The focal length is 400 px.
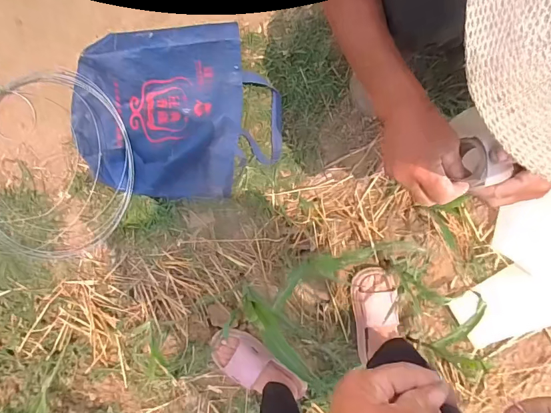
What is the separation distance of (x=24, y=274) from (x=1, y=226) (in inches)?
4.85

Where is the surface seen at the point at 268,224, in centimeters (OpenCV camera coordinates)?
(-1.7, 4.1, 93.6)

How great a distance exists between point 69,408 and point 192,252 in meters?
0.504

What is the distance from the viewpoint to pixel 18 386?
95.6 centimetres

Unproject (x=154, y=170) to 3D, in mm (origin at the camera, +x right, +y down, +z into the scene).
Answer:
(-264, -78, 846)

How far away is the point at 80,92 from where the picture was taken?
2.561 feet

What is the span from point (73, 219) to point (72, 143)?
0.174 m

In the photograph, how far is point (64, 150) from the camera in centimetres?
86.7

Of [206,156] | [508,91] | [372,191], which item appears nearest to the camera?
[508,91]

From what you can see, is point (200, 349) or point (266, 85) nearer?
point (266, 85)

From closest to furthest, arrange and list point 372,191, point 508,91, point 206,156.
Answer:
point 508,91 → point 206,156 → point 372,191

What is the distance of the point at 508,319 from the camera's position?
102.6cm

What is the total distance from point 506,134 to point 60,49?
947 mm

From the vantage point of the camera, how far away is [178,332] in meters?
0.934

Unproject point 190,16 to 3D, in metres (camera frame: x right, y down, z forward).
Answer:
(-0.193, -0.428, 0.878)

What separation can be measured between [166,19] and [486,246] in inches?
36.31

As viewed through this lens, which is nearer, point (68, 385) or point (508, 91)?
point (508, 91)

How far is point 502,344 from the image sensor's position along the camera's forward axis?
102.7cm

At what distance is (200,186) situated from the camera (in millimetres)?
891

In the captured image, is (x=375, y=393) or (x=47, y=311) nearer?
(x=375, y=393)

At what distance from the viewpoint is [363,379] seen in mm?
303

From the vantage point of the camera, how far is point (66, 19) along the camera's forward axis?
0.892 m

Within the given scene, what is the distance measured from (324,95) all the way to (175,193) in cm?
40.1
